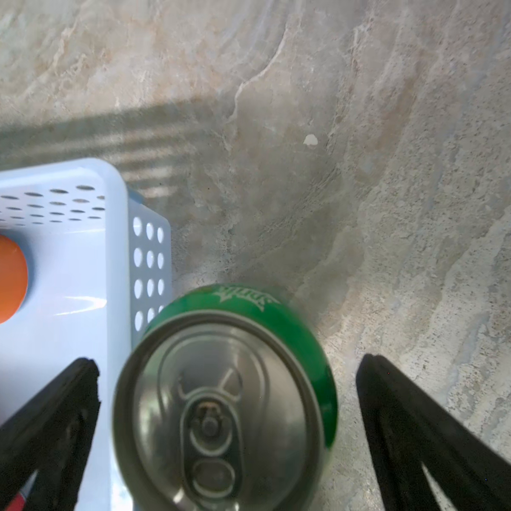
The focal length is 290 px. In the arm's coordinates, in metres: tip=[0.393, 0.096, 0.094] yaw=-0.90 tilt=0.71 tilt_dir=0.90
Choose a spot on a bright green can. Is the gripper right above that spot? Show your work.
Bright green can: pixel (224, 412)
Spot straight below the gripper: (224, 416)
Error right in the image: about 0.005 m
Error up in the image: about 0.008 m
Image right, in the arm's axes = (cos(yaw), sin(yaw)) = (cos(-0.90), sin(-0.90)) = (0.622, -0.783)
Image up, in the arm's axes = (-sin(yaw), cos(yaw)) = (0.783, 0.622)
Move = error right * image right + error up * image up = 0.005 * (0.622, -0.783) + 0.008 * (0.783, 0.622) = (0.009, 0.001) m
New position = tip + move = (0.393, 0.096) + (0.009, 0.001) = (0.402, 0.097) m
Length of the move = sqrt(0.009^2 + 0.001^2) = 0.009 m
Lined up (within 0.02 m)? 0.009 < 0.02, so yes
